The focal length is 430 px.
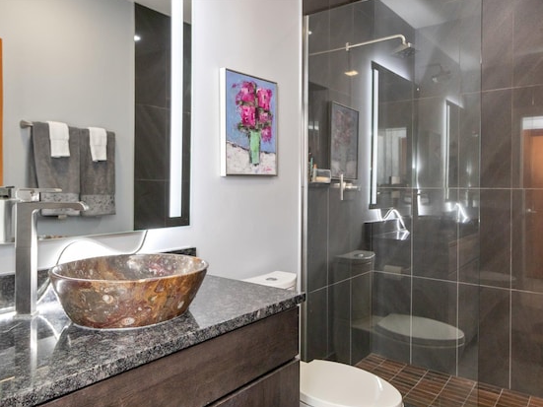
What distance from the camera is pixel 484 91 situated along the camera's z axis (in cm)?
267

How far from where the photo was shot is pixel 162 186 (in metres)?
1.61

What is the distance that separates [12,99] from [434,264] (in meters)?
2.16

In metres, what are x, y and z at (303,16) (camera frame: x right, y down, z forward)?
(0.18, -1.07, 2.47)

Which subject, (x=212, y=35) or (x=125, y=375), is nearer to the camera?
(x=125, y=375)

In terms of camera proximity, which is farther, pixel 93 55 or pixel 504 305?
pixel 504 305

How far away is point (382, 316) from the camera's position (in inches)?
102

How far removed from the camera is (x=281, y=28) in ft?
7.55

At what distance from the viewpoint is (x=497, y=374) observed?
104 inches

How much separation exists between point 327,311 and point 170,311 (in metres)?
1.70

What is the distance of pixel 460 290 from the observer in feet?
7.85

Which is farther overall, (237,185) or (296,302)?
(237,185)

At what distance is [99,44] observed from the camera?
4.54ft

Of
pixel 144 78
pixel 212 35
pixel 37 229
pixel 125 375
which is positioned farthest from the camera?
pixel 212 35

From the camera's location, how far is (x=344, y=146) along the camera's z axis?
2494mm

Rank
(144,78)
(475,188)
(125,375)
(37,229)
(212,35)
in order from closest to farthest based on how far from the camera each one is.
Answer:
1. (125,375)
2. (37,229)
3. (144,78)
4. (212,35)
5. (475,188)

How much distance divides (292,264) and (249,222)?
0.47 meters

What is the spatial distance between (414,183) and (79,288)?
1.96 meters

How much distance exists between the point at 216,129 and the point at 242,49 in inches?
17.3

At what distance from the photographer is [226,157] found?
189cm

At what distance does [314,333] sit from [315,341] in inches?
1.8

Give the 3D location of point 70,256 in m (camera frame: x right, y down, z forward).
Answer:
(-0.62, 0.16, 1.32)

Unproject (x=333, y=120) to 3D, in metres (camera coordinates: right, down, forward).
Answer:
(0.36, -0.48, 2.48)
